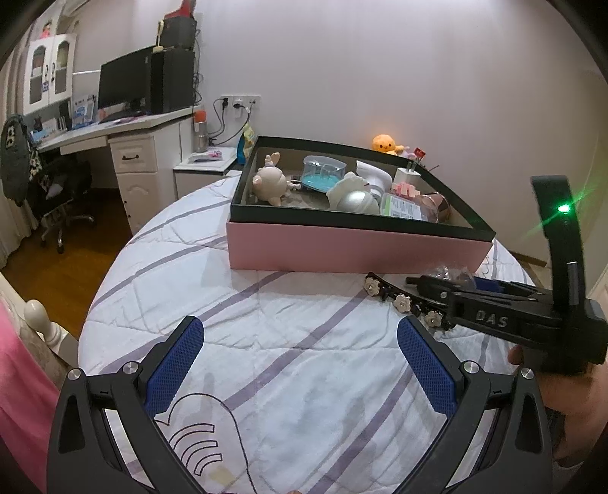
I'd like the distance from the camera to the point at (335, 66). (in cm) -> About 100.9 cm
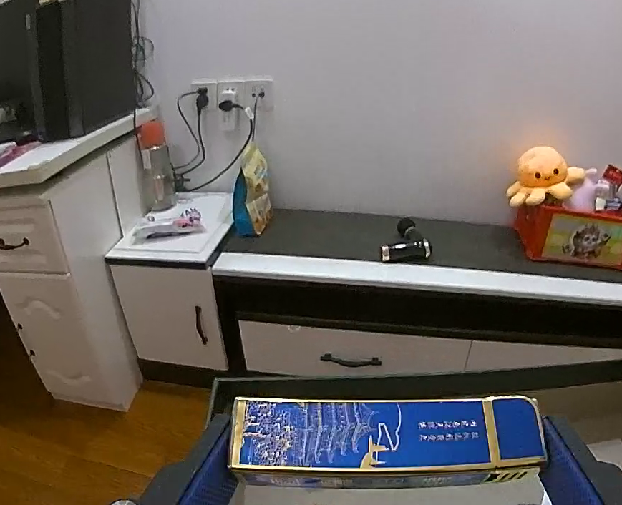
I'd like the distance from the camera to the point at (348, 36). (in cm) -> About 108.6 cm
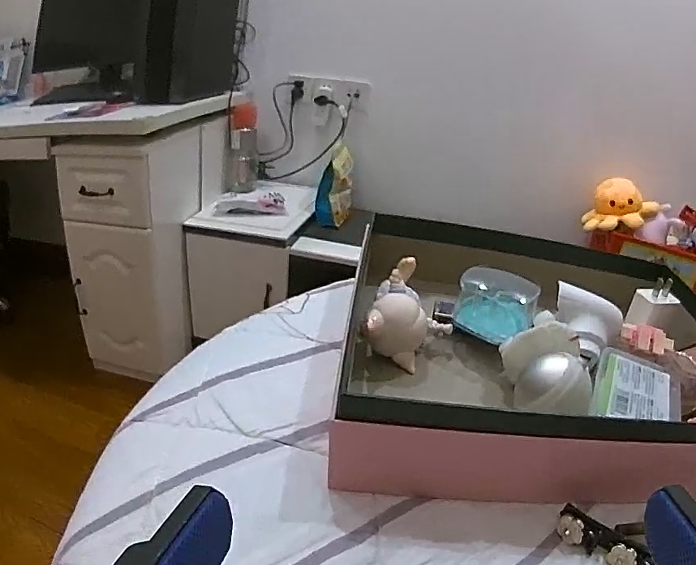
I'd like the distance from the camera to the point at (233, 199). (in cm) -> About 127.1 cm
